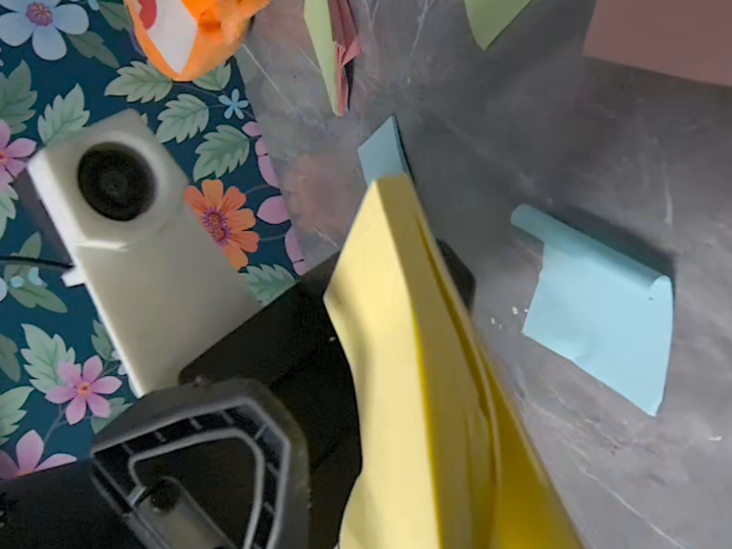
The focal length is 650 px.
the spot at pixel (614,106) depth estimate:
0.22 m
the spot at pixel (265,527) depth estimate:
0.16 m
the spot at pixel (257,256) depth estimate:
0.83 m
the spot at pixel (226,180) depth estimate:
0.83 m
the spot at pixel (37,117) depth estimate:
0.78 m
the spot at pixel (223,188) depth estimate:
0.83 m
